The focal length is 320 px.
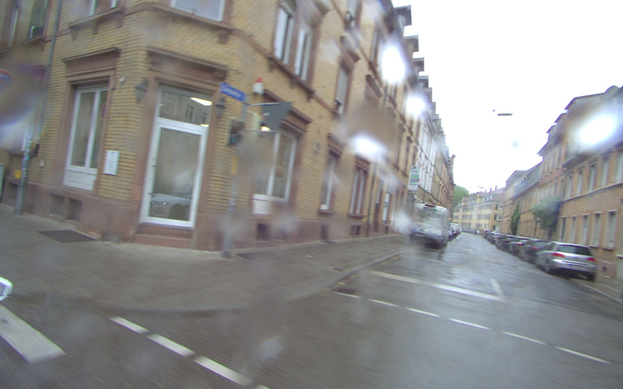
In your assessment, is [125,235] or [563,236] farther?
[563,236]

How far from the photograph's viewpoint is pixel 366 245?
1415 centimetres

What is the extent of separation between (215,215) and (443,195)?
61.0 metres

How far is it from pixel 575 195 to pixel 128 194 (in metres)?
29.5

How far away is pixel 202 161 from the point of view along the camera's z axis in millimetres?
7471

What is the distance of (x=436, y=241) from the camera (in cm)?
1865

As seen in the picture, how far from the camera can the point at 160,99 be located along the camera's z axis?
23.4 ft

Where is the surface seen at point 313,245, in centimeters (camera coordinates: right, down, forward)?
(1, 142, 1122)

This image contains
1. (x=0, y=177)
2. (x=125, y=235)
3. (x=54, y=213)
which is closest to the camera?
(x=125, y=235)

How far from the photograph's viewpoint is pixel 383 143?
1901cm

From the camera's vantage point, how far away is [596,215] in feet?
64.0

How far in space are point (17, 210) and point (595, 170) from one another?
98.5ft

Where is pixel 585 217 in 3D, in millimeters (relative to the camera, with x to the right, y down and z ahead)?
(18594, 935, 21809)

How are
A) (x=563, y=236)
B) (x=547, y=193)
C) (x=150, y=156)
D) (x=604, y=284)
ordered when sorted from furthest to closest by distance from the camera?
1. (x=547, y=193)
2. (x=563, y=236)
3. (x=604, y=284)
4. (x=150, y=156)

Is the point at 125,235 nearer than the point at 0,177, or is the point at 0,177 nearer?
the point at 125,235

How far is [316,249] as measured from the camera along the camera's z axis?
34.1 feet

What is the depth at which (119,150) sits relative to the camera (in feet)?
22.3

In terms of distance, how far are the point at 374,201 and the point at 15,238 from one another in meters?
15.7

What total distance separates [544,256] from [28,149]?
20.5m

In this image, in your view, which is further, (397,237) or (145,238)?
(397,237)

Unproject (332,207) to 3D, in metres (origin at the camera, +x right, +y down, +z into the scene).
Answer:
(0.80, 0.17, 13.21)

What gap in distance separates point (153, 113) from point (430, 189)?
3828 cm

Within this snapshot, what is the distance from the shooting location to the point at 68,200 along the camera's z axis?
7.57 meters
